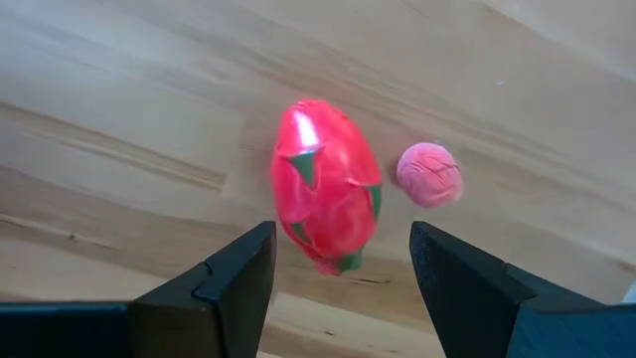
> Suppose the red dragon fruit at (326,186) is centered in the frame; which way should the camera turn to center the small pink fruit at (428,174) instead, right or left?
right
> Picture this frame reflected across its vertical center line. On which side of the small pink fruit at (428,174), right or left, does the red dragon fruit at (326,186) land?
right
